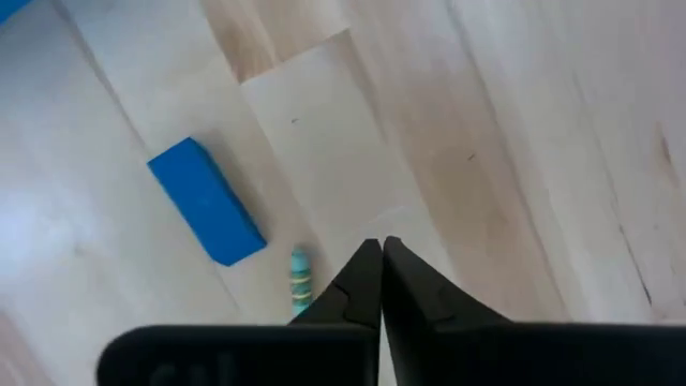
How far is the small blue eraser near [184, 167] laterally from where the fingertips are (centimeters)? 7.1cm to the left.
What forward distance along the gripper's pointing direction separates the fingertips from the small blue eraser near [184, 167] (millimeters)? It's 27mm.
